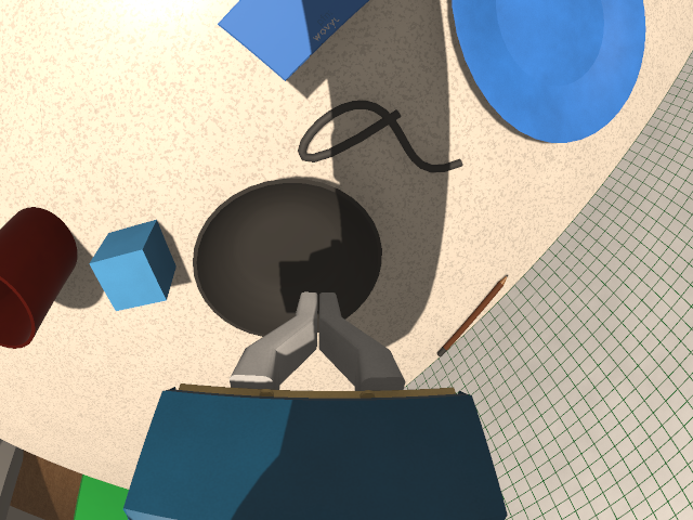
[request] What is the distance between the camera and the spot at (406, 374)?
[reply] The camera is 421 millimetres from the spot at (406, 374).
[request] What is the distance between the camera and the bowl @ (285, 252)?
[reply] The camera is 295 millimetres from the bowl @ (285, 252).
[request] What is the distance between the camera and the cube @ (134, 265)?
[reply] The camera is 228 millimetres from the cube @ (134, 265).
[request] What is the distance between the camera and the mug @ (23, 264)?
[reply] The camera is 184 millimetres from the mug @ (23, 264).
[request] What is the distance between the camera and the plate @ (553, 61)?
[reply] The camera is 248 millimetres from the plate @ (553, 61).
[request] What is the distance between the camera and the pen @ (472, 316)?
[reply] The camera is 382 millimetres from the pen @ (472, 316).
